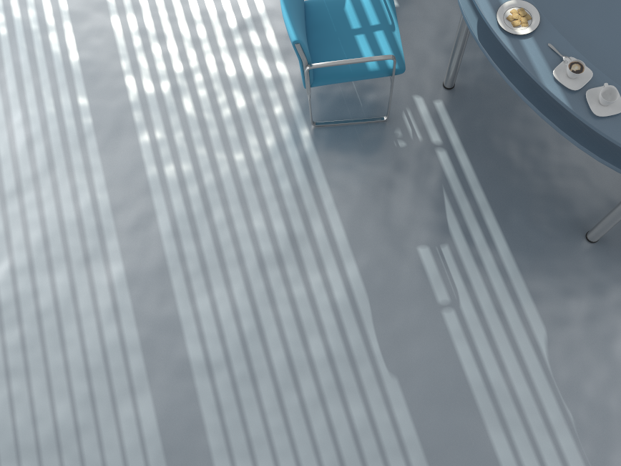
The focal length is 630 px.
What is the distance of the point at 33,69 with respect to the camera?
3482 mm

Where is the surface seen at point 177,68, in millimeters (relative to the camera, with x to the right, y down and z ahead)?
(-721, -895, 3440)

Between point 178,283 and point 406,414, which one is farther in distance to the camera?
point 178,283

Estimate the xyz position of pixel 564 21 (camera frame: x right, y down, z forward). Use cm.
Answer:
(102, -85, 252)

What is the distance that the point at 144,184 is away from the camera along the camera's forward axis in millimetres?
3211

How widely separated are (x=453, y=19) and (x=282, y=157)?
48.9 inches

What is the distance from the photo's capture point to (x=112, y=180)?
10.6 feet

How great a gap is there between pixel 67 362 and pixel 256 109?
1.55m

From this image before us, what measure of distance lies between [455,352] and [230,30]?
2.09 m

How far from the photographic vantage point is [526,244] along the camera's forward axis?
9.86ft

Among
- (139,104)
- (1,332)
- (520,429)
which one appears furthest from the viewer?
(139,104)

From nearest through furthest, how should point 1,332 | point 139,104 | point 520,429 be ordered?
point 520,429
point 1,332
point 139,104

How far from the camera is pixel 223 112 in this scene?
3.33m

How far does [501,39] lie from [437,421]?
1598 mm

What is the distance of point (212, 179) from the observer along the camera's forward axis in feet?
10.5

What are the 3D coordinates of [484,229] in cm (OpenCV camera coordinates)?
(84, -2, 304)

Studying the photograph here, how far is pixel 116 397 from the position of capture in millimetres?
2859

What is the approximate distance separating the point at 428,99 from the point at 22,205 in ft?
7.02

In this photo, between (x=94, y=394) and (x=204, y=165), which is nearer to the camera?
(x=94, y=394)

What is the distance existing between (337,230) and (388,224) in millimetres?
248

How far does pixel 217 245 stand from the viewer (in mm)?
3080

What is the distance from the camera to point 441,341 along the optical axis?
2.87 m

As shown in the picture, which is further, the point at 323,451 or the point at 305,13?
the point at 305,13
